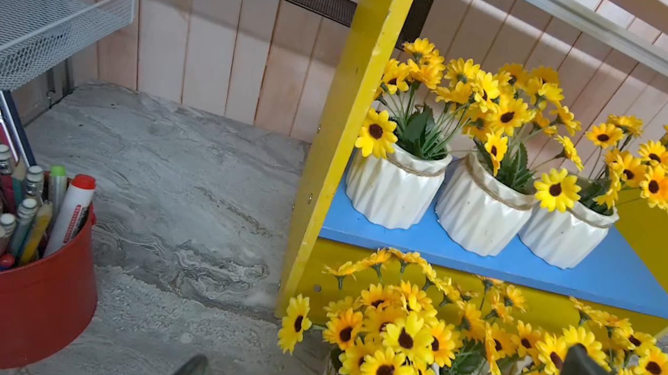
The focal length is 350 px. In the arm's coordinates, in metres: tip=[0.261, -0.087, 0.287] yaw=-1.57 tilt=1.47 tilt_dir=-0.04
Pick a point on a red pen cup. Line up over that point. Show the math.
Red pen cup: pixel (8, 300)
Spot straight below the gripper: below the picture
Offset right in the picture ~ -0.198 m
Offset up in the picture ~ 0.099 m
Picture right, in the arm's axes = (cos(yaw), sin(yaw)) = (cos(-1.57), sin(-1.57)) = (0.001, -1.000)
Picture up, in the arm's axes = (-sin(yaw), cos(yaw)) = (1.000, 0.001)
Move = offset right * picture right + offset up * picture up = -0.198 * (0.001, -1.000) + 0.099 * (1.000, 0.001) = (0.099, 0.198) m
Goal = tip + move = (0.261, -0.087) + (0.099, 0.198) = (0.360, 0.111) m
Distance to move = sqrt(0.099**2 + 0.198**2) = 0.221 m
Already lined up (within 0.02 m)? 0.221 >= 0.02, so no
